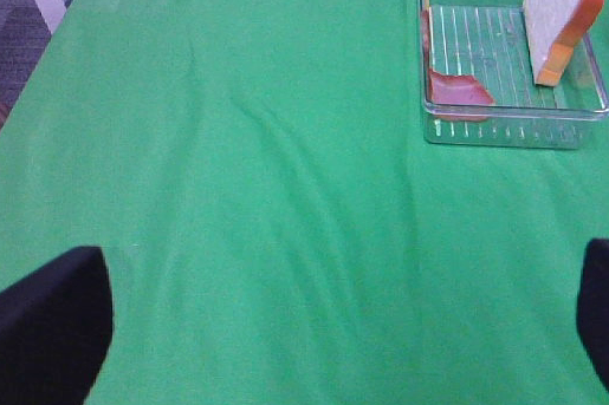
Could you tell me how far to the left or right the slice @ (563, 2) is from the fingers?

Right 7.0 inches

Is the slice @ (563, 2) still farther away than 24 inches along the line the tool tip is pointing? True or false?

False

